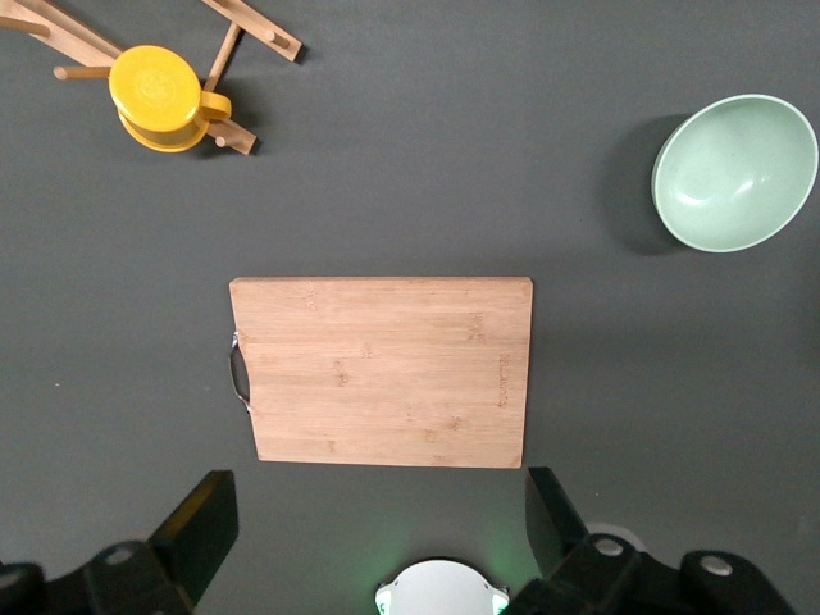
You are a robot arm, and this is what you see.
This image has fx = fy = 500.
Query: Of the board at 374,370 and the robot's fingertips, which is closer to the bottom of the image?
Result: the robot's fingertips
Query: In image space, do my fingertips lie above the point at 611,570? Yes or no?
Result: yes
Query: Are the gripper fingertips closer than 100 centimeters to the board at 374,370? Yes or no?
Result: yes
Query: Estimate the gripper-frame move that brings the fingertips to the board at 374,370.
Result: left: 3.5 centimeters, then down: 4.0 centimeters, then forward: 40.5 centimeters
